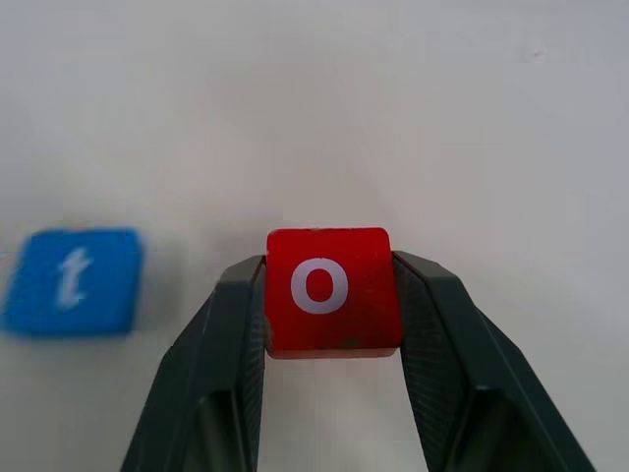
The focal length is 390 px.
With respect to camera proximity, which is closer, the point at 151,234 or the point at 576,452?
the point at 576,452

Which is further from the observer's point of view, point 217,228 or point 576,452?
point 217,228

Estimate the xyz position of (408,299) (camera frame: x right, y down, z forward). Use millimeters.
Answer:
(22, 14, 86)

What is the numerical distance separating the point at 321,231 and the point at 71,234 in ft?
0.254

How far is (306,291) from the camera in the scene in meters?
0.094

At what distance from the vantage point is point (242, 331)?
66mm

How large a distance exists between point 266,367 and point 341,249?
0.040 m

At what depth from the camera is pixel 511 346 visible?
0.211ft

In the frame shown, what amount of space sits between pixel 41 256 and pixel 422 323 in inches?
4.24

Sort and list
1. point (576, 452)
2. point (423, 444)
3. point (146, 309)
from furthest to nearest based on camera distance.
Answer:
point (146, 309) > point (423, 444) > point (576, 452)

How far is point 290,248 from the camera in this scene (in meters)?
0.100

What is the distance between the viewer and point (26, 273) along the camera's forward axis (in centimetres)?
11.0

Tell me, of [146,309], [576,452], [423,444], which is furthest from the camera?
[146,309]

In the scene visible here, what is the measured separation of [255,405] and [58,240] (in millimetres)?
86

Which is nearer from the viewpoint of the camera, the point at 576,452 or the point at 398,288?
the point at 576,452

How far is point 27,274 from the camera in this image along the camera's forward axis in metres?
0.109

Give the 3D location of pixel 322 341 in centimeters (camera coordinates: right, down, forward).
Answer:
(0.3, 2.4, 8.9)

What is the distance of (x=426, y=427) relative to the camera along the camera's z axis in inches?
2.85

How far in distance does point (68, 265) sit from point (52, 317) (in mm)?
16

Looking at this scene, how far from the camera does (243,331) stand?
6.6 centimetres

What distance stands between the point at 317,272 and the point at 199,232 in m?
0.056

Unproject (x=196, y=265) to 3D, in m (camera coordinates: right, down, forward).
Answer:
(-0.037, 0.010, 0.127)

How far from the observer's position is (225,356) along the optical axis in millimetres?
62
